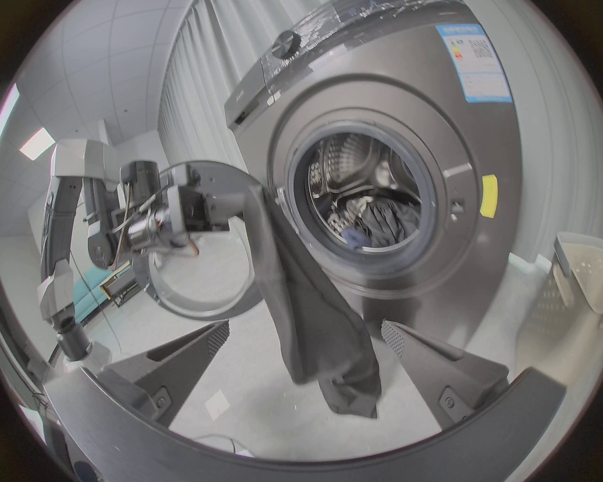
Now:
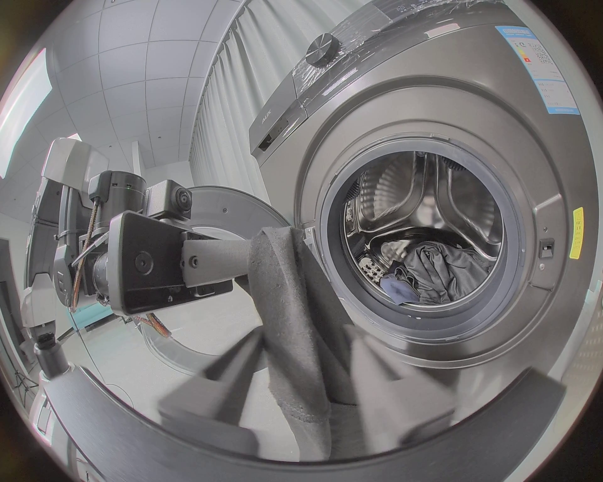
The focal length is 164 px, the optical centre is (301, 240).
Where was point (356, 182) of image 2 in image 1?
[315, 153]
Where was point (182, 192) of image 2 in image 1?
[195, 171]
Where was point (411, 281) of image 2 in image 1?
[365, 231]
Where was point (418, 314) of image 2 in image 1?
[368, 255]
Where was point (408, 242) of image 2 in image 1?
[370, 200]
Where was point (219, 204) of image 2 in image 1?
[206, 174]
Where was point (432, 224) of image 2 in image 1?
[389, 185]
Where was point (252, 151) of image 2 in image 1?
[229, 124]
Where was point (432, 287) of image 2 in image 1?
[382, 235]
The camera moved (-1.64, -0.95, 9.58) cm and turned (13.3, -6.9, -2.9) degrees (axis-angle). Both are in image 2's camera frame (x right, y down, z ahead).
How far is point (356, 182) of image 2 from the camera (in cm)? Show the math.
Match in image 1: (315, 153)
Lens distortion: too large to triangulate
Depth by eye ~ 28.9 cm
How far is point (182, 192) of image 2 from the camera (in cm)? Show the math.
Match in image 1: (195, 171)
Lens distortion: too large to triangulate
Depth by eye ~ 11.3 cm
